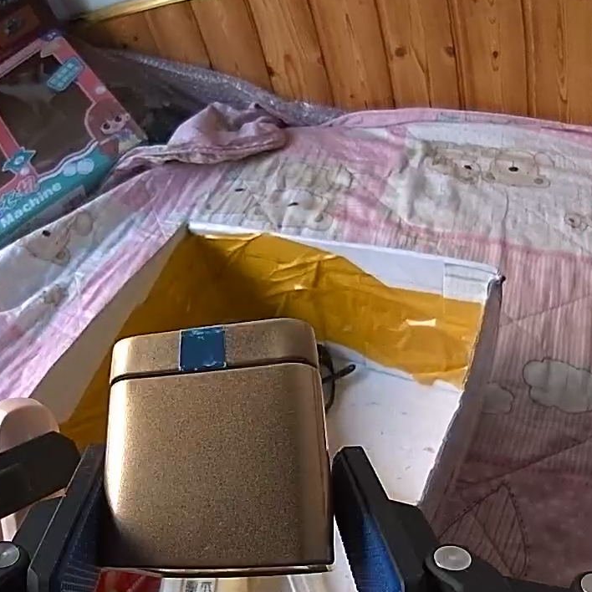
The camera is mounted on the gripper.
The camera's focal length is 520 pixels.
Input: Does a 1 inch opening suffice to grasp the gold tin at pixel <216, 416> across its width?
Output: No
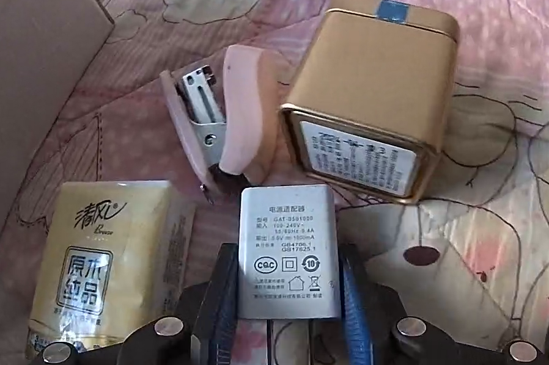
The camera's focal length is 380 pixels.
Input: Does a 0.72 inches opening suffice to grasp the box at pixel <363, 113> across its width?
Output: No
